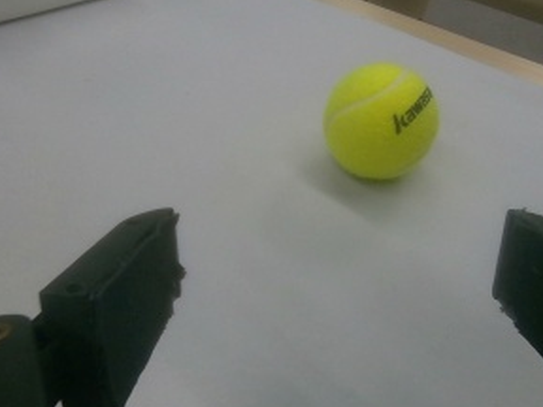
The ball located at [381, 121] has a width of 63 mm.
